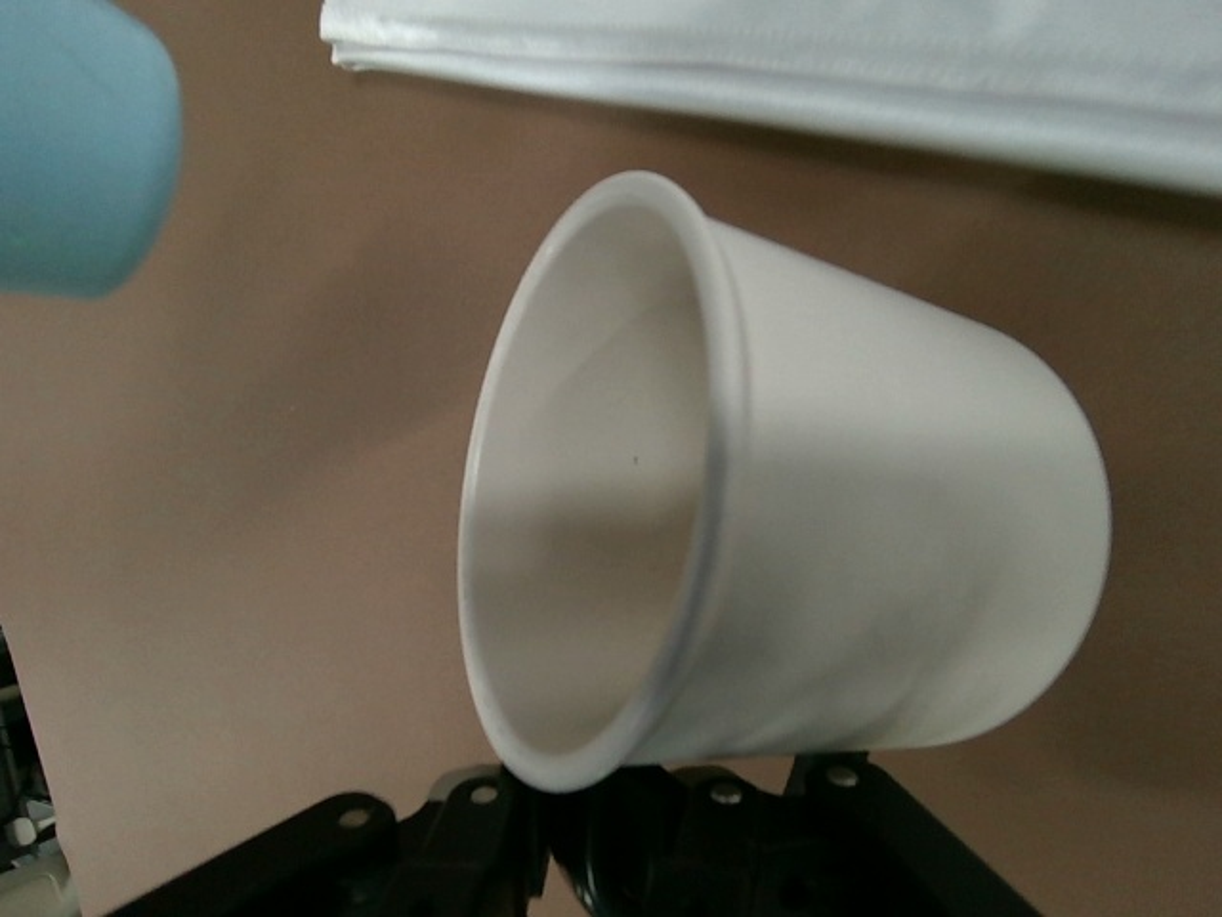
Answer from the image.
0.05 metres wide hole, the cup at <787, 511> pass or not Nope
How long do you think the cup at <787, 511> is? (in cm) Roughly 11.5 centimetres
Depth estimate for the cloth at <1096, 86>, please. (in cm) Roughly 14.8 centimetres
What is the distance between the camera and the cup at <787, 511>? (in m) Roughly 0.086 metres
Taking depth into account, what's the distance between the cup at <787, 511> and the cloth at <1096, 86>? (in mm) Roughly 128 millimetres
